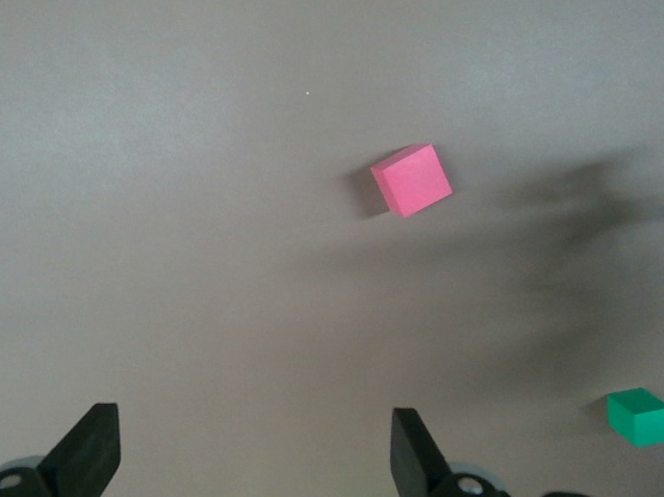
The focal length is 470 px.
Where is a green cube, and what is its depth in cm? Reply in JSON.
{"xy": [635, 415], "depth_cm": 59.0}
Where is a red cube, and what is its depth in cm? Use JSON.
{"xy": [410, 179], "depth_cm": 50.1}
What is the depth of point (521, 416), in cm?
64.1
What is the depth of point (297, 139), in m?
0.55
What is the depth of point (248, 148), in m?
0.55
